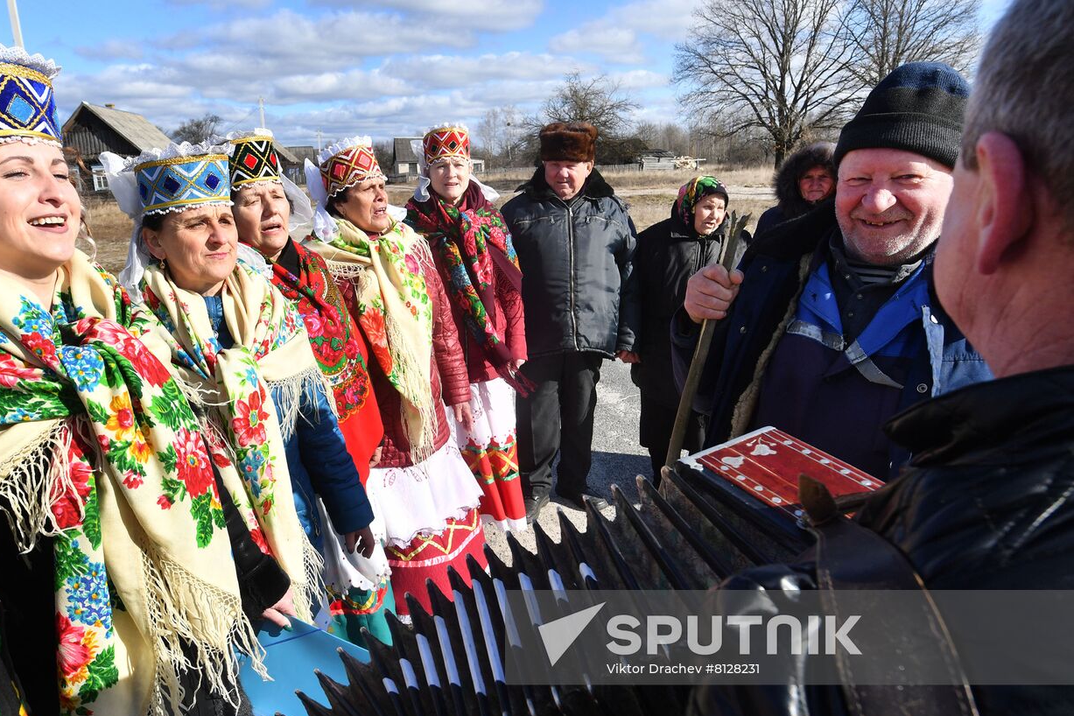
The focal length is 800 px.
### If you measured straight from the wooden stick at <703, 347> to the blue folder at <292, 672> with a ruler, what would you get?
0.99 metres

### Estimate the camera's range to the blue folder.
1.50 metres

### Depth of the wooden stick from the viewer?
1.53 metres

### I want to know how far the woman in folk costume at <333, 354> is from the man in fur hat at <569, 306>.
1.22 metres

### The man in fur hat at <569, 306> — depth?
3.05 metres

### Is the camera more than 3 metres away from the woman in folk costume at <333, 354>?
no

